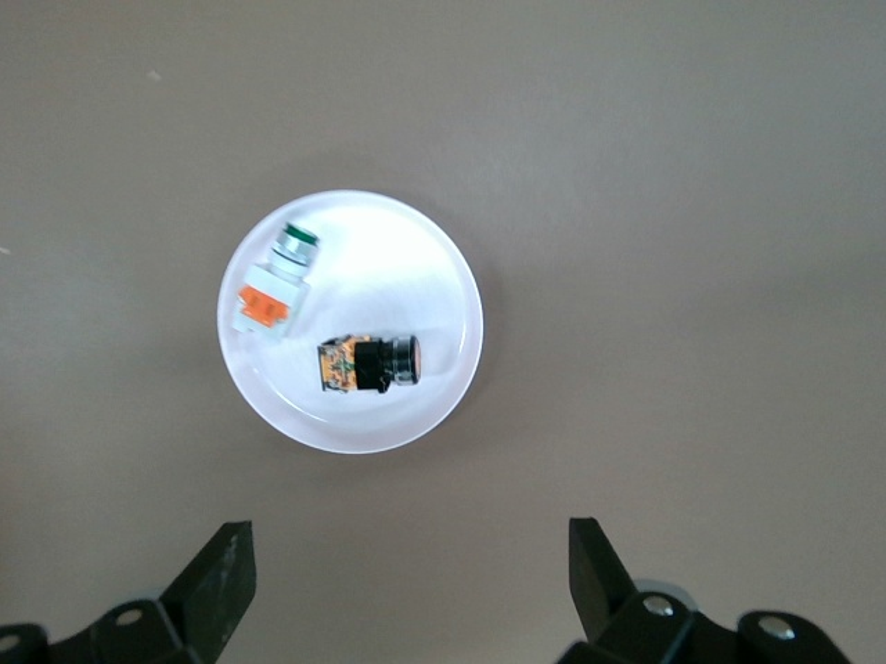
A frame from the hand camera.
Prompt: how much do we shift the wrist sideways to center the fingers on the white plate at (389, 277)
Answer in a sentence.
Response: I need to move sideways to line up with the white plate, and the move is 27 mm to the left.

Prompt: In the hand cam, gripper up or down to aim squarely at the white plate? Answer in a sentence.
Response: Going by the hand-eye camera, the hand must shift toward the white plate up.

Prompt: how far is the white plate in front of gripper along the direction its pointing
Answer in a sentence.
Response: The approach depth from the fingertips to the white plate is about 227 mm.

